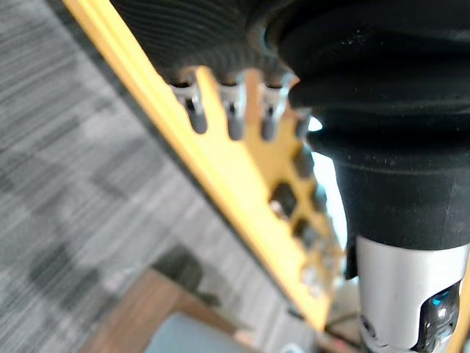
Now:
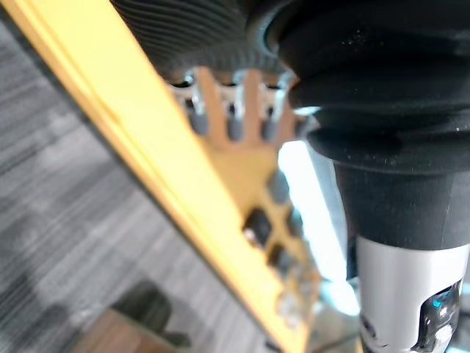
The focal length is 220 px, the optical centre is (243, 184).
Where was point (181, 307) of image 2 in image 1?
[211, 270]
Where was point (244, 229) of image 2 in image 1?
[270, 202]
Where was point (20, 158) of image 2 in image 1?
[67, 129]
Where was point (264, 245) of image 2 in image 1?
[289, 217]
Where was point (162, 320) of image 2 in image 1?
[195, 281]
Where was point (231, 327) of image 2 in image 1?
[256, 293]
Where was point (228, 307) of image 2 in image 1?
[254, 274]
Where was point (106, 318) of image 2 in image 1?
[147, 275]
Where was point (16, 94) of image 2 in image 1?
[58, 67]
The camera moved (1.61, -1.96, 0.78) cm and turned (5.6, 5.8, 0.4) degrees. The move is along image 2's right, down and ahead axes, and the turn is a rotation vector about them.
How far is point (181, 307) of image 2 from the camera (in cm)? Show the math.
Match in image 1: (211, 270)
Lens distortion: small
Corrected for the turn = (211, 270) rotated by (-5.6, -5.8, -0.4) degrees = (187, 298)
Shift in y = 298 - 307 = -9 px, too small to triangulate
Depth: about 73.6 cm
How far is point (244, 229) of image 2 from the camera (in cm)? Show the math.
Match in image 1: (270, 202)
Lens distortion: small
Corrected for the turn = (270, 202) rotated by (-5.6, -5.8, -0.4) degrees = (248, 224)
Shift in y = 224 - 229 = -5 px, too small to triangulate
Depth: about 67.1 cm
